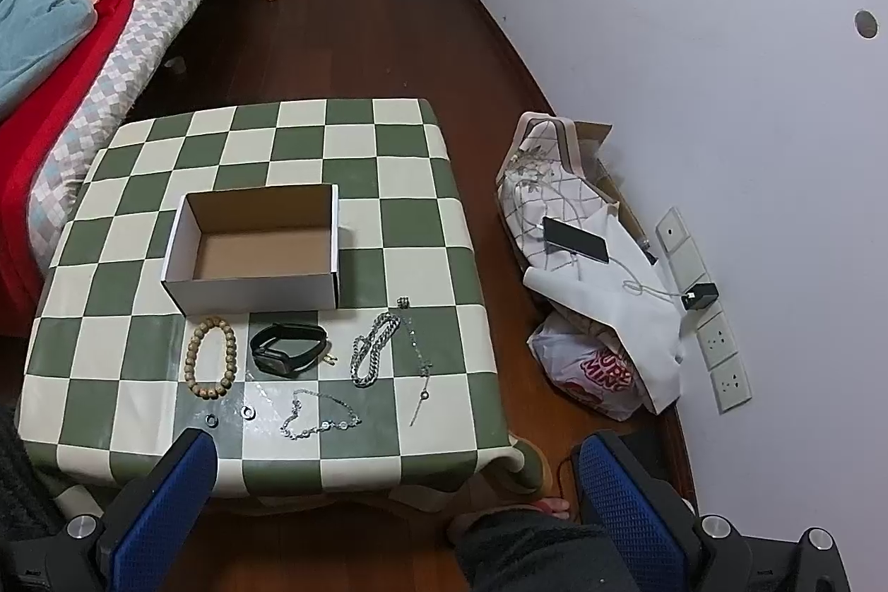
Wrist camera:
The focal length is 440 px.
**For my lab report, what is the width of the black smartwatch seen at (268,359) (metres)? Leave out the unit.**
0.076

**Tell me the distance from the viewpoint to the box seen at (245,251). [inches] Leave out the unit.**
19.7

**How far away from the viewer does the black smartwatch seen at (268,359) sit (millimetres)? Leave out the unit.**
418

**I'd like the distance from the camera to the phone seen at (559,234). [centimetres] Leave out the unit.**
86.6

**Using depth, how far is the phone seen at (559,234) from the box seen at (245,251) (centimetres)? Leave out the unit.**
64.6

